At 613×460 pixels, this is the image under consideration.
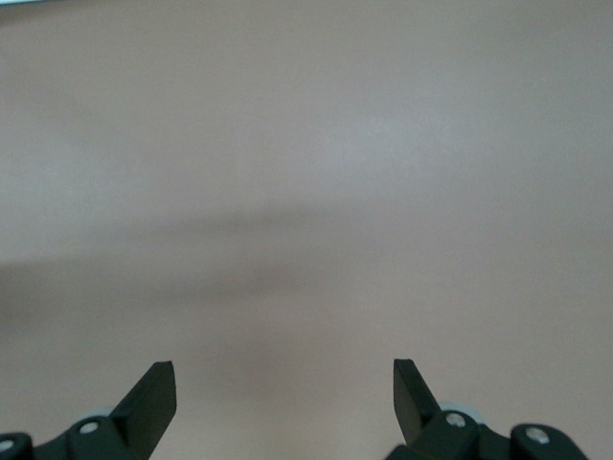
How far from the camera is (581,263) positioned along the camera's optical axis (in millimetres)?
584

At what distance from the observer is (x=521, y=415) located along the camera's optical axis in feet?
2.058

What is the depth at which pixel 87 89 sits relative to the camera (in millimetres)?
586

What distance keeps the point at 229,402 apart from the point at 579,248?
0.637 m

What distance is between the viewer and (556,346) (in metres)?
0.607

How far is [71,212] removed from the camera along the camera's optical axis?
2.025ft

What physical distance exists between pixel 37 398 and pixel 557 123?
0.999 m

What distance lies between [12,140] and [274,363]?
0.572 m

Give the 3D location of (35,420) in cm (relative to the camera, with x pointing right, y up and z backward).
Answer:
(-50.5, -34.9, -68.0)

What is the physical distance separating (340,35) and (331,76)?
5.9cm

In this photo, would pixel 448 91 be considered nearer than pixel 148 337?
Yes

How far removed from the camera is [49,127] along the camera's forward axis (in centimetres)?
59.9

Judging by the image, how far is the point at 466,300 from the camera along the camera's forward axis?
23.76 inches

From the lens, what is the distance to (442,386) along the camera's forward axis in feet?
2.058

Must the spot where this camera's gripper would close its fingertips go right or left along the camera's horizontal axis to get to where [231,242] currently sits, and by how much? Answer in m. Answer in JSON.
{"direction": "left", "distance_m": 0.117}

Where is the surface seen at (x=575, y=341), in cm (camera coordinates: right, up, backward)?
(43.8, -18.1, -60.4)

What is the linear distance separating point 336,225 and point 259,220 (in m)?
0.126

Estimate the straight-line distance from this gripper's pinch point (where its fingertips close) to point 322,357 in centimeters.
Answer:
49.4

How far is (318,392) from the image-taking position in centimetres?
64.1

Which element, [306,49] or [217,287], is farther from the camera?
[217,287]

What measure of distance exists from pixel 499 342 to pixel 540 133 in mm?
339

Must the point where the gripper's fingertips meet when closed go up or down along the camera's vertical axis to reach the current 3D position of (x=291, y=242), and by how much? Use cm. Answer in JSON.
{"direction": "up", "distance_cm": 4.1}

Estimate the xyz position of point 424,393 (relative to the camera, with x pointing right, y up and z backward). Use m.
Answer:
(0.038, -0.053, -0.120)

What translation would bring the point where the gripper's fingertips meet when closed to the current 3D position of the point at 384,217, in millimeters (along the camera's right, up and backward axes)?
(131, 83, -428)

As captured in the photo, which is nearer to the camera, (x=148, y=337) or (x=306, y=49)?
(x=306, y=49)
